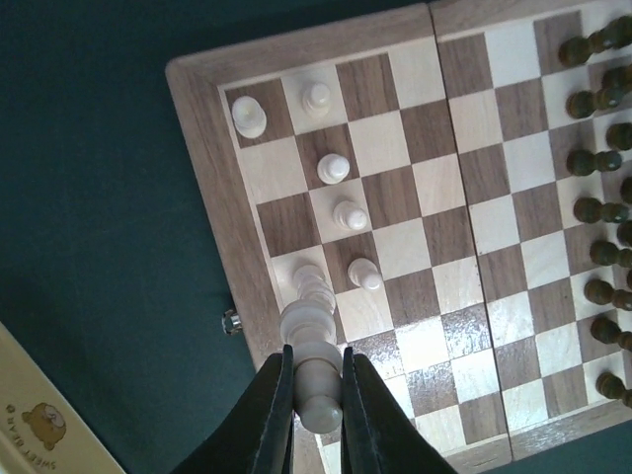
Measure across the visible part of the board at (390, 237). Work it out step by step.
True span ≈ 24.1 cm
Opposite edges: (218, 241), (613, 234)
Span in the image = √((613 - 218)² + (241 - 234)²) = 395 px
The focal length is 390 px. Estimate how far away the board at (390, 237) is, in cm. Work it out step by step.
Distance = focal length × true span / span in the image = 390 × 24.1 / 395 = 23.8 cm
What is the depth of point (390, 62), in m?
0.208
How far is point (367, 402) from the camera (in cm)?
6.6
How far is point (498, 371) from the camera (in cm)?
24.3
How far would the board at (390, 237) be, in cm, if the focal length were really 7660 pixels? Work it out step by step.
Distance = focal length × true span / span in the image = 7660 × 24.1 / 395 = 467.4 cm
